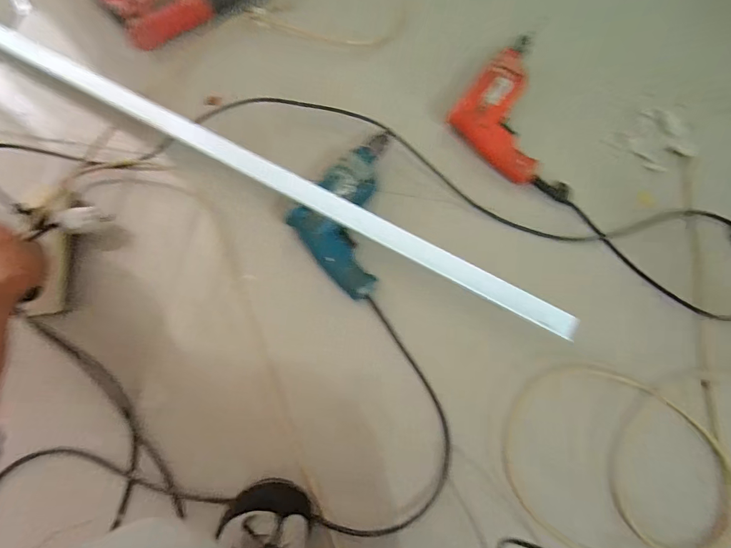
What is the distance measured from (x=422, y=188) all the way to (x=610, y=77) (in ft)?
1.436

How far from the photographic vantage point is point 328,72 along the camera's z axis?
0.643 m

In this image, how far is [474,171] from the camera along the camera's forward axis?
0.640 metres

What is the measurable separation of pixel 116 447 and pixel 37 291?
238mm

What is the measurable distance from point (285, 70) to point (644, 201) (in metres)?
0.661

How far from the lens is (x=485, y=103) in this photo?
596 mm

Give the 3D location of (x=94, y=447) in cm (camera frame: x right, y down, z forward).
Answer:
(-34.7, 22.2, 48.0)

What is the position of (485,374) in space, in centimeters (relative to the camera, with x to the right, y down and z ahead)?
(17.5, 14.7, 54.6)

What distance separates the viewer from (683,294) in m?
0.625

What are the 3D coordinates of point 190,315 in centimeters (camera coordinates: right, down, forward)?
(-25.4, 6.0, 54.7)

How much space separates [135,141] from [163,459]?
49.3 cm

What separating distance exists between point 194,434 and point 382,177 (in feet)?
1.534

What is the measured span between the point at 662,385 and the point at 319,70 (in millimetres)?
733

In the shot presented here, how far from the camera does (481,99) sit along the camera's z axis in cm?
59.7

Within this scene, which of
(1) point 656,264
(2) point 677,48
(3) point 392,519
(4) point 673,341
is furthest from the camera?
(2) point 677,48

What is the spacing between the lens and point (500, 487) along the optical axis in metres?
0.496

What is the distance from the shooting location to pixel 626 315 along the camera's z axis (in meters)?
0.586

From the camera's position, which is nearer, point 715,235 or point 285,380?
point 285,380

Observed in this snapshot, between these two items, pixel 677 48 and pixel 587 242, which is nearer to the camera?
pixel 587 242

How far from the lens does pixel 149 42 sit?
2.080ft

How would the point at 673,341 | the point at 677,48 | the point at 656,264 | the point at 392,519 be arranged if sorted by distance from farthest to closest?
the point at 677,48
the point at 656,264
the point at 673,341
the point at 392,519

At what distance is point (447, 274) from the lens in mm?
504

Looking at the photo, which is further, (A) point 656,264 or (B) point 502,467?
(A) point 656,264
